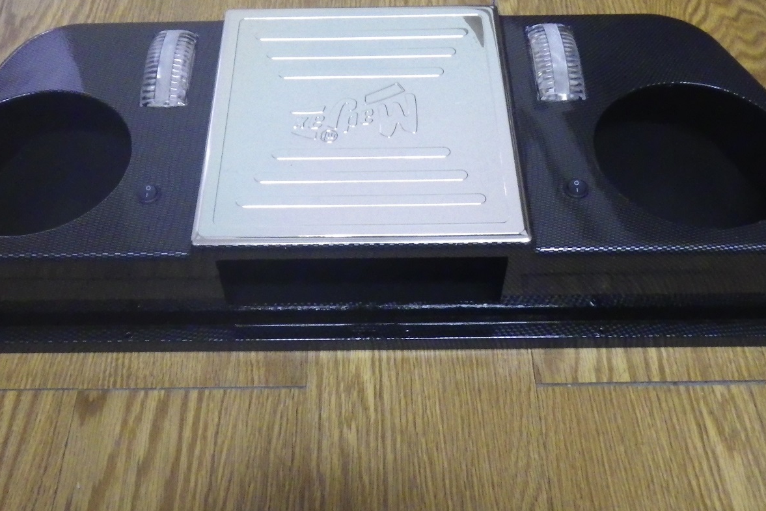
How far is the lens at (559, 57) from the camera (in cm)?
63.3
